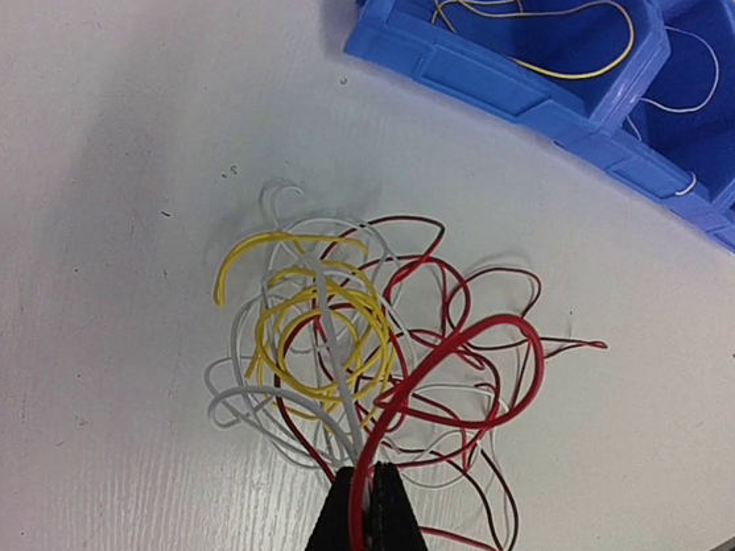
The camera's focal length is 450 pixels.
In terms of depth, which comes first from the camera: the blue bin at (471,71) or pixel (722,69)?
the blue bin at (471,71)
In terms of depth, which comes first from the camera: pixel (334,212) or pixel (108,465)?
pixel (108,465)
In terms of depth, which comes first from the camera: pixel (60,94) or pixel (630,443)?
pixel (60,94)
How far from the camera would you say pixel (718,17) is in cm? Roughly is fine. Say it as you would aloud.
twenty-seven centimetres
distance camera pixel (428,278)
[cm] Roughly is fine. Say it as you would aloud.
twenty-four centimetres
Length of the straight line joining pixel (428,278) and pixel (722,69) in cm? Roughly is fine. Say it as you would aloud.
thirty-two centimetres
